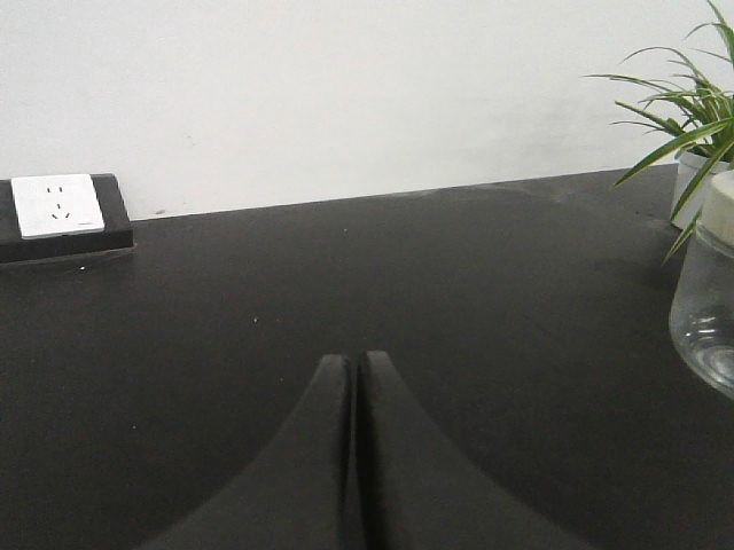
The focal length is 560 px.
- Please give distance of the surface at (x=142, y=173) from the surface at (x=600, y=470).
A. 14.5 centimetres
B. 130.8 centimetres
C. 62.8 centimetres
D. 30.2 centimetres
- C.
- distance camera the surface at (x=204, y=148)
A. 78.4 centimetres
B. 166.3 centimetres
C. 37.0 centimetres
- A.
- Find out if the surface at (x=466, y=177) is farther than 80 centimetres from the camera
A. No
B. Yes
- B.
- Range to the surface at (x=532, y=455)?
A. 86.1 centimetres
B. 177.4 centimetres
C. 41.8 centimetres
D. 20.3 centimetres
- C.
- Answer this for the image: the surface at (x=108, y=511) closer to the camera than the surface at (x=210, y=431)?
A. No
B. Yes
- B.
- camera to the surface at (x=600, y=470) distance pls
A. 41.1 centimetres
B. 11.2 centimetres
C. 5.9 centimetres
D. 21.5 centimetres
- A.
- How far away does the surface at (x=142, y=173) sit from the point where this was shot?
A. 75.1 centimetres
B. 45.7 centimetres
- A.
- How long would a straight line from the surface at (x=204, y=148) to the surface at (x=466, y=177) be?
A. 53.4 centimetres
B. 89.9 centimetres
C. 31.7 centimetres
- A.
